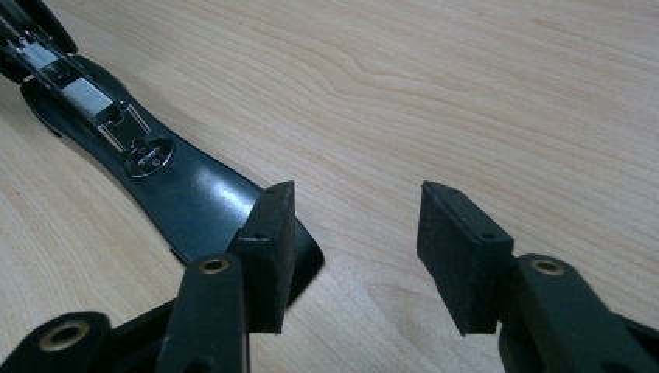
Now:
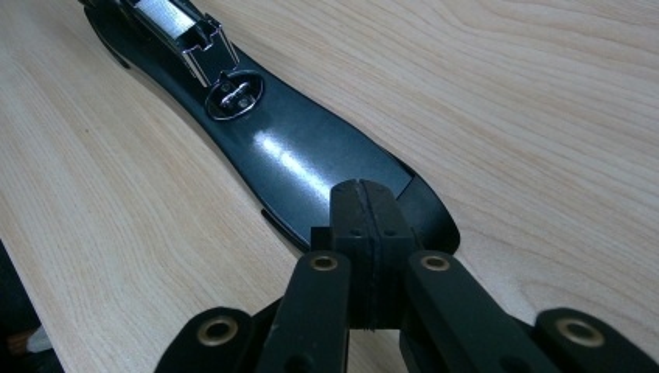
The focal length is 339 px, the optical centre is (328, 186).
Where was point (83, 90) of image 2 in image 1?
[15, 158]
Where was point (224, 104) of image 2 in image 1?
[141, 164]
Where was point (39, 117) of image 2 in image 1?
out of view
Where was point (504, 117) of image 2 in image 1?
[363, 161]
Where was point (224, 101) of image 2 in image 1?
[141, 162]
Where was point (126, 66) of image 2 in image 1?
[58, 135]
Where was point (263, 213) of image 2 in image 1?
[171, 251]
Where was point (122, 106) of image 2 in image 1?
[52, 170]
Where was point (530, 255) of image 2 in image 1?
[376, 264]
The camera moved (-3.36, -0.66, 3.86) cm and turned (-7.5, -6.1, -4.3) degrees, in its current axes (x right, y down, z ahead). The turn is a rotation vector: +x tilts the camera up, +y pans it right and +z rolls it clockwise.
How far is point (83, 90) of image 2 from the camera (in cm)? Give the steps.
Match in image 1: (15, 158)
Lens distortion: small
Without the rotation = (15, 158) rotated by (7.5, 6.1, 4.3) degrees = (74, 96)
Parallax in x = 74 - 83 = -9 px, too small to triangulate
Depth by eye ≈ 19.1 cm
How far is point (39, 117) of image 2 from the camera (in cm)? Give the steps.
Match in image 1: out of view, so can't triangulate
Depth by eye ≈ 18.6 cm
